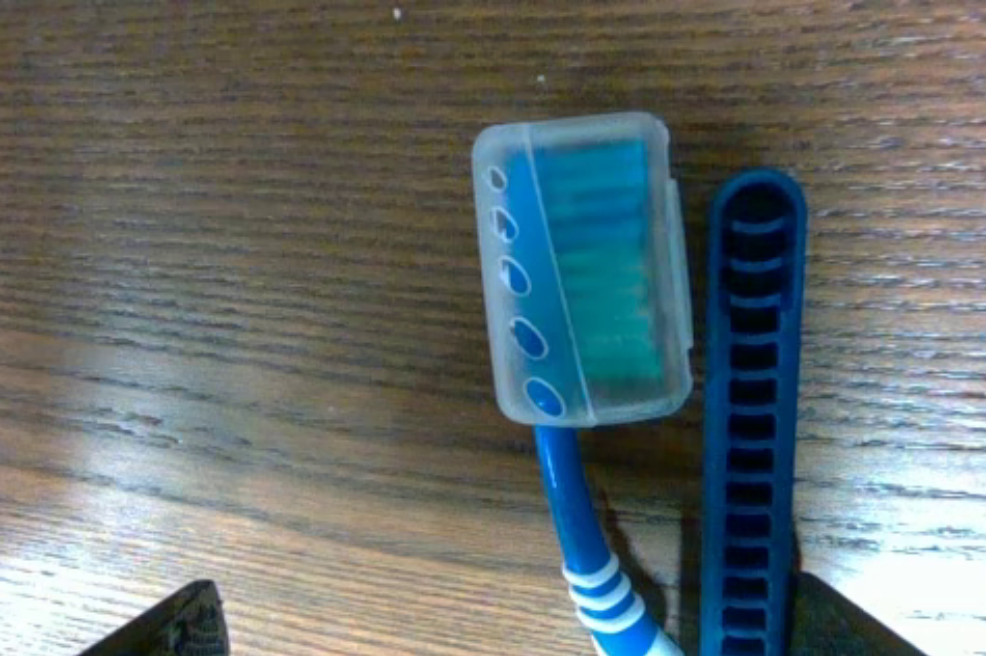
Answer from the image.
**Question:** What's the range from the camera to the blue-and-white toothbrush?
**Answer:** About 0.078 metres from the camera.

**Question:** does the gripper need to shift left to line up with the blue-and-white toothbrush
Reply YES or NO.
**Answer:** NO

